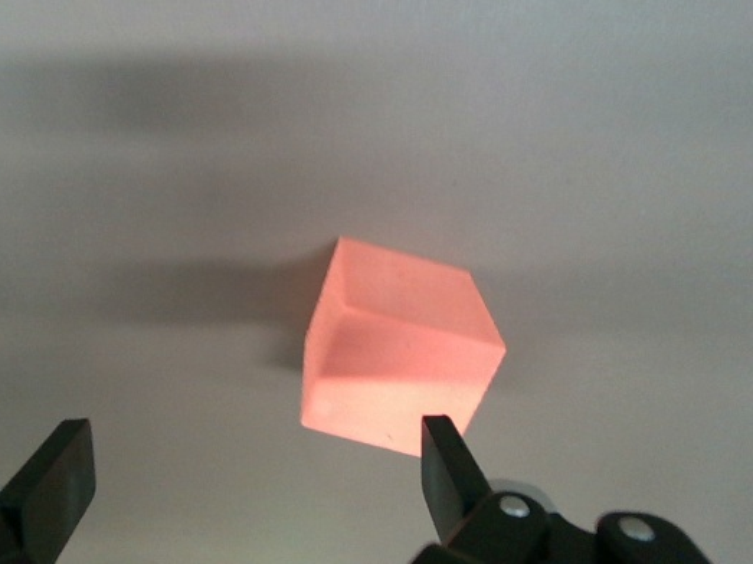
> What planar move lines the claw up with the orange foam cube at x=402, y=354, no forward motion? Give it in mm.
49 right, then 8 up
